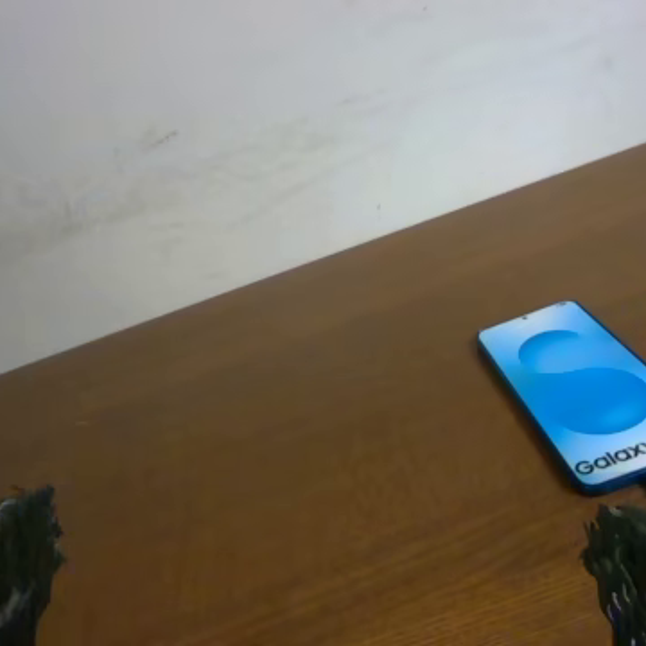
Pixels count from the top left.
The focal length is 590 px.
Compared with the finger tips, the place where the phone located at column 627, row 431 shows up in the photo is higher.
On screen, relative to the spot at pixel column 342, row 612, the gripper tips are higher.
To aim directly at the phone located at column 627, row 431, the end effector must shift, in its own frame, down.
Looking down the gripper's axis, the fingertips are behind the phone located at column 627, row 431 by 17.6 cm.
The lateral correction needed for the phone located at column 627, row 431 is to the right.
